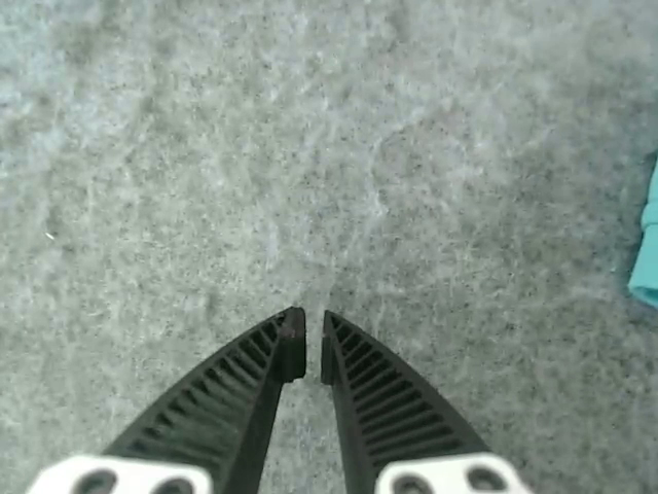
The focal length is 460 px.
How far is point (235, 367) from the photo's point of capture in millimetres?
102

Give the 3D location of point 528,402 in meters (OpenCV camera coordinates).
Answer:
(0.055, 0.045, 0.134)

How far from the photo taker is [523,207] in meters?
0.139

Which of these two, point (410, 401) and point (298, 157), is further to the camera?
point (298, 157)

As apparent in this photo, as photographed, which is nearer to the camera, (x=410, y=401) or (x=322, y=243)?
(x=410, y=401)

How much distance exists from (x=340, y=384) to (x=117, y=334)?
77 millimetres

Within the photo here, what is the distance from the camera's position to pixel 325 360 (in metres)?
0.119

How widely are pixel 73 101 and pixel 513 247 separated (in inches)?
5.69

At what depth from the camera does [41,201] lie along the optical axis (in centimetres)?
14.5

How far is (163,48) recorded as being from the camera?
149 millimetres

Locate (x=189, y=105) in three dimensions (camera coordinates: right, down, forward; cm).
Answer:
(-4.7, -4.5, 14.7)

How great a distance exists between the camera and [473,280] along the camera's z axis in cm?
13.8

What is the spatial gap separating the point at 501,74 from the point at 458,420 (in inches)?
4.19

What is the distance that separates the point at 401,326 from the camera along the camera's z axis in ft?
0.451

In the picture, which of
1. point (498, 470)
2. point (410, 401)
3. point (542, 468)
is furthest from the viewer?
point (542, 468)

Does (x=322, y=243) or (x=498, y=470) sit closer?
(x=498, y=470)

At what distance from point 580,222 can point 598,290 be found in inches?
0.81

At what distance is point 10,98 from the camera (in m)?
0.149

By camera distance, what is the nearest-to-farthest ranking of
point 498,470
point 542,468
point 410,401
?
point 498,470 → point 410,401 → point 542,468

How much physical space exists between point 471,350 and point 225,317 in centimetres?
7.4

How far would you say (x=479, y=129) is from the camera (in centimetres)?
14.2

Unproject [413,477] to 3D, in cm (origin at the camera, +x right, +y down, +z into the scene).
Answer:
(1.1, 3.5, 7.0)

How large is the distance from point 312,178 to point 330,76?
33mm
